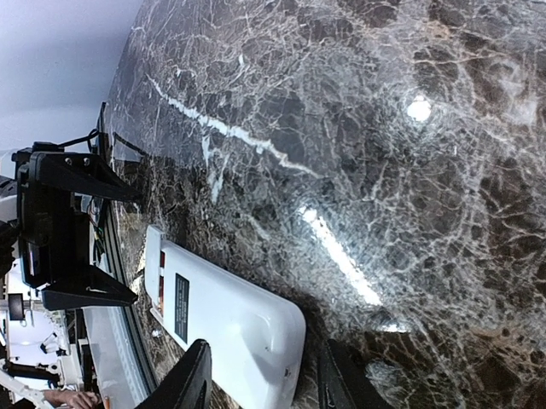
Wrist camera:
sensor-to-point (406, 230) distance:
8 cm.
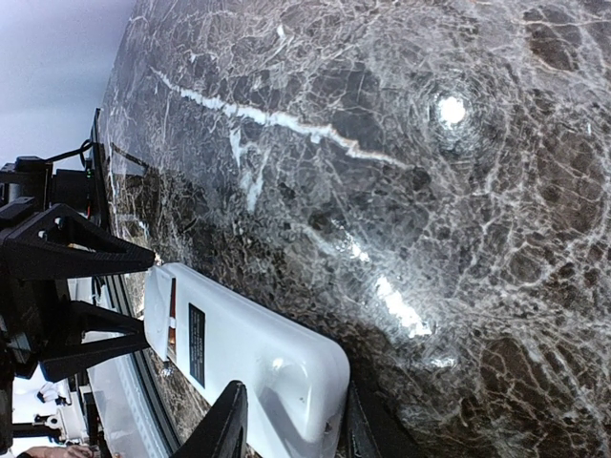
sensor-to-point (402, 93) distance:
9 cm.
